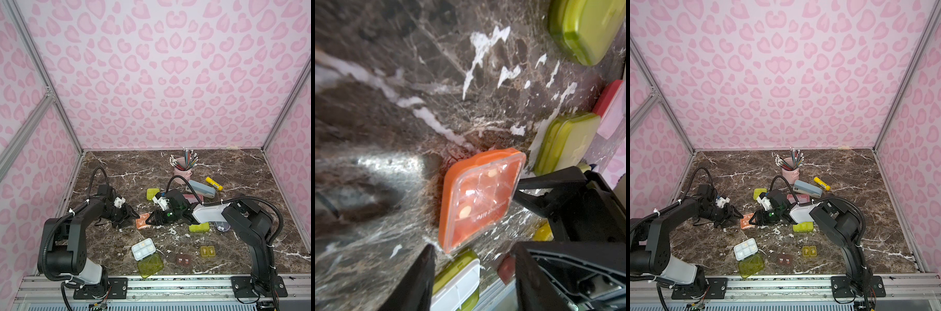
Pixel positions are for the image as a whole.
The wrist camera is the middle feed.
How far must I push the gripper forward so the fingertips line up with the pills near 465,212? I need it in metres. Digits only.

0.027

